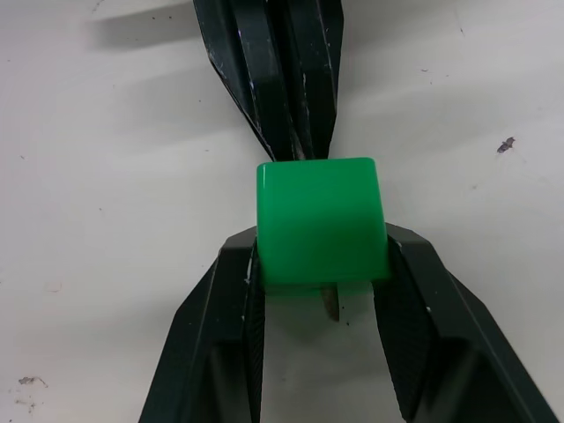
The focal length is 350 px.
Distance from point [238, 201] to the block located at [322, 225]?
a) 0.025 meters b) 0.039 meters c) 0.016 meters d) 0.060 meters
b) 0.039 meters

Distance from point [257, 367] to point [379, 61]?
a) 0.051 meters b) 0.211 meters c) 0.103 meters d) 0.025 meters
c) 0.103 meters

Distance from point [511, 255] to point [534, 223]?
0.013 meters

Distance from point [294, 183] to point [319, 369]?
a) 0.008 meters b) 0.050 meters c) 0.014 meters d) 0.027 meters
b) 0.050 meters

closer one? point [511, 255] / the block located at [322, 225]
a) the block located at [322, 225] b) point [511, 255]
a) the block located at [322, 225]

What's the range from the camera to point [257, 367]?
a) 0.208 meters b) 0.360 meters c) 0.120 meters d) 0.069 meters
d) 0.069 meters

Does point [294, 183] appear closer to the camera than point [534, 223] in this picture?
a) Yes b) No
a) Yes

